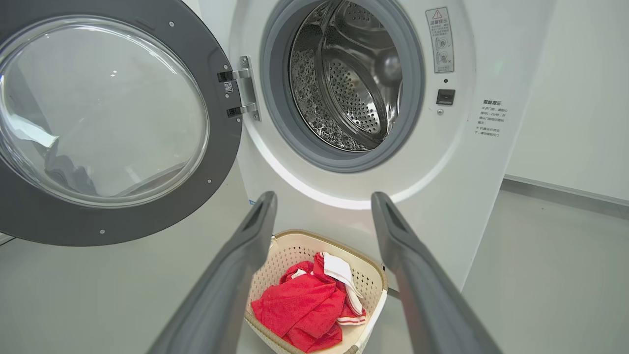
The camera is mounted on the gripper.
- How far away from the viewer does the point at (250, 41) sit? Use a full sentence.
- Relative to the camera, the point at (250, 41) sits at a depth of 46 cm.
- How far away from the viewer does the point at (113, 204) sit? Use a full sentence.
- Relative to the camera, the point at (113, 204) sits at a depth of 34 cm.
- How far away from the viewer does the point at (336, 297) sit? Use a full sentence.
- Relative to the camera, the point at (336, 297) sits at a depth of 49 cm.
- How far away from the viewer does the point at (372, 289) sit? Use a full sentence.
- Relative to the camera, the point at (372, 289) sits at a depth of 48 cm.
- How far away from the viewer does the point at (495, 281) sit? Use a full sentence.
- Relative to the camera, the point at (495, 281) sits at a depth of 56 cm.
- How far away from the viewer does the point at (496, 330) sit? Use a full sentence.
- Relative to the camera, the point at (496, 330) sits at a depth of 47 cm.
